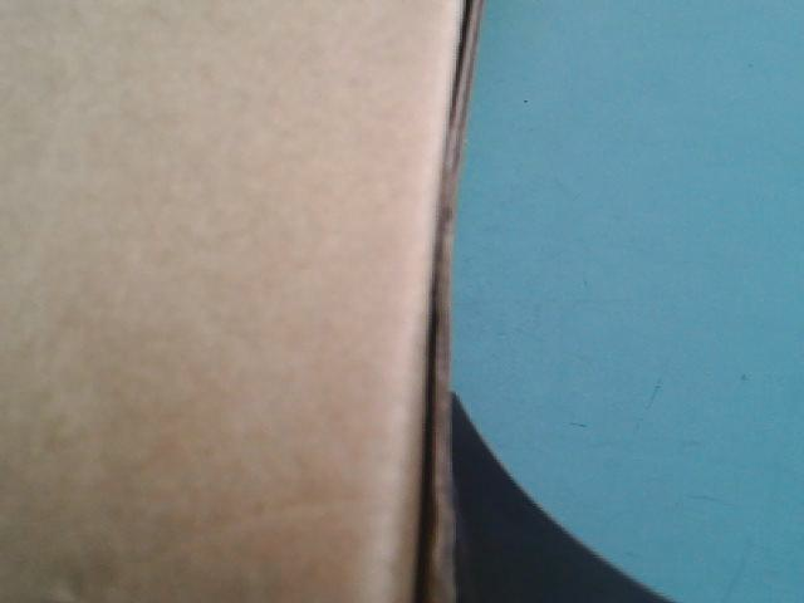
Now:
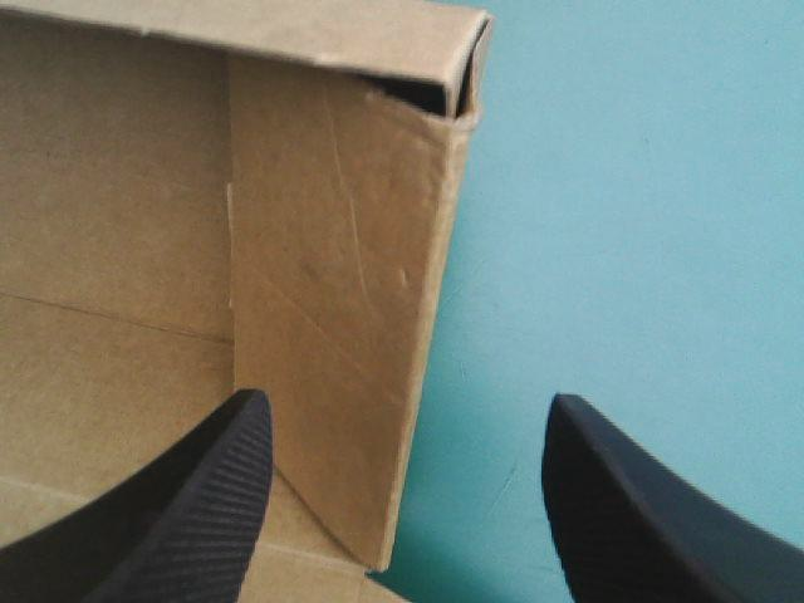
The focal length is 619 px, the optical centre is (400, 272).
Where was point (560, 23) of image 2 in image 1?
out of view
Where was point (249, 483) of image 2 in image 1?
on the gripper
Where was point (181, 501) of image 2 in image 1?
on the gripper
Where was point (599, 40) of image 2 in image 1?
out of view
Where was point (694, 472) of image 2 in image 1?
out of view
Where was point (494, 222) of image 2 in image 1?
[612, 139]
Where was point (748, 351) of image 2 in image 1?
out of view
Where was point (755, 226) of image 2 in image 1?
out of view
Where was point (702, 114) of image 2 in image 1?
out of view
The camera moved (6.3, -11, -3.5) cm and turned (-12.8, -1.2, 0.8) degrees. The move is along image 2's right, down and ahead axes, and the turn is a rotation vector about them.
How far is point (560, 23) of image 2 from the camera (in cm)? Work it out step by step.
In image 1: out of view, so can't triangulate
Estimated depth ~ 33.5 cm
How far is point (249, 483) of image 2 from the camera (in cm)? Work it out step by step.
In image 1: it moves with the camera, so can't triangulate
Estimated depth ~ 10.7 cm
